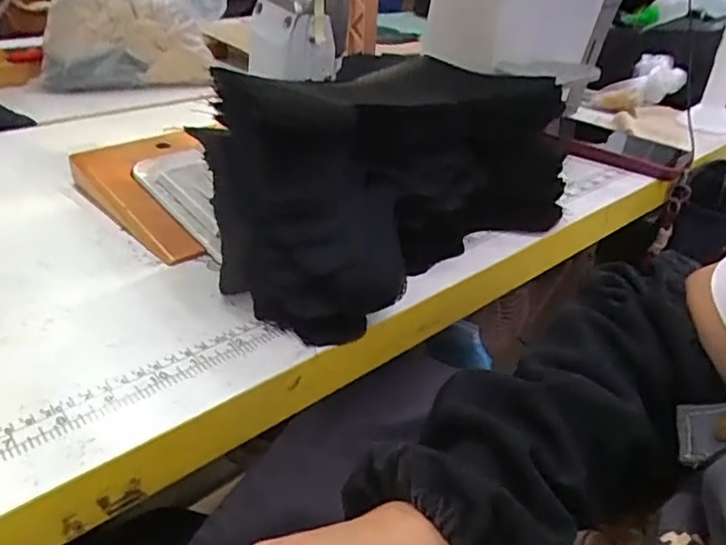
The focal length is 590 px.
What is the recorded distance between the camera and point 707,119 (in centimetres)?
73.6

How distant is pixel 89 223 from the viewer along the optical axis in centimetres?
49.1

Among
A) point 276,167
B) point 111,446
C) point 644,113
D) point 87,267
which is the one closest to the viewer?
point 111,446

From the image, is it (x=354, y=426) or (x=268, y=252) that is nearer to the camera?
(x=268, y=252)

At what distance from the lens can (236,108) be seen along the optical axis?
34.8cm

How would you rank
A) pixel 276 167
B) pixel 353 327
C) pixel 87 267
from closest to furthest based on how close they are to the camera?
1. pixel 276 167
2. pixel 353 327
3. pixel 87 267

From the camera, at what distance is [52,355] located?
1.163 ft

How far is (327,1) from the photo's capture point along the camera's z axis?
0.436 metres

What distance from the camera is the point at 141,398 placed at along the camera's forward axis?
32.9cm

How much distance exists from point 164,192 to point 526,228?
31.4 cm

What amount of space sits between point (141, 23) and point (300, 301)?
574 mm

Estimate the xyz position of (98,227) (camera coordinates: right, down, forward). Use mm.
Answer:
(-218, -37, 487)

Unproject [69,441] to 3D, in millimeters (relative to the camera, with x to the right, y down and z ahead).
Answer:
(-149, 86, 301)

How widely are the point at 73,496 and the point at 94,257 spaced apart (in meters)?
0.212

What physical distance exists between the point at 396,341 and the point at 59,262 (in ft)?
0.841

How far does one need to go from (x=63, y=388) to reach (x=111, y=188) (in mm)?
230

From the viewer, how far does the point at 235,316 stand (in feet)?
1.285

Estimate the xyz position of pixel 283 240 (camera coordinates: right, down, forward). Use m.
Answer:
(-0.046, -0.019, 0.347)

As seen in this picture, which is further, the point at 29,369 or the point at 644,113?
the point at 644,113

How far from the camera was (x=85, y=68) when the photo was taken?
744mm

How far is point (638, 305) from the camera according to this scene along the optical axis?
0.314 metres

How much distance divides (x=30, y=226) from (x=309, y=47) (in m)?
0.263
